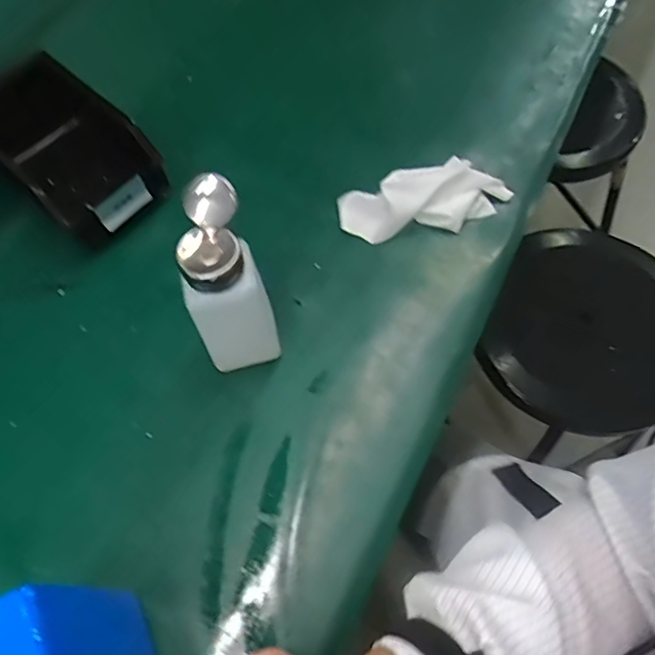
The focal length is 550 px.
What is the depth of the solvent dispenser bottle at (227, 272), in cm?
38.5
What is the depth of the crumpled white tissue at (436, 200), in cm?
48.9
